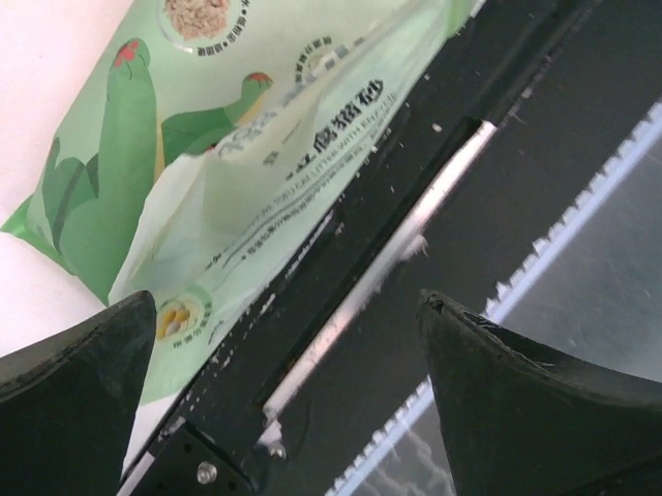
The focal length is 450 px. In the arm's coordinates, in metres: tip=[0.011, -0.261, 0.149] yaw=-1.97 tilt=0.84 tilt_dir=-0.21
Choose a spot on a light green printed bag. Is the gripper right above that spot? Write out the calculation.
Light green printed bag: at (243, 95)
Where the gripper would land: (333, 262)
Offset right in the picture ≈ -0.044 m
Offset up in the picture ≈ 0.096 m
Picture right, in the arm's axes = (cos(yaw), sin(yaw)) = (cos(-1.97), sin(-1.97)) = (-0.389, -0.921)
Picture up, in the arm's axes = (-sin(yaw), cos(yaw)) = (0.921, -0.389)
Move = offset right * picture right + offset up * picture up = -0.044 * (-0.389, -0.921) + 0.096 * (0.921, -0.389) = (0.106, 0.003) m
Target = tip + move = (0.011, -0.261) + (0.106, 0.003) = (0.117, -0.258) m
Length of the move = sqrt(0.106^2 + 0.003^2) = 0.106 m
Lined up (within 0.02 m)? 0.106 >= 0.02, so no
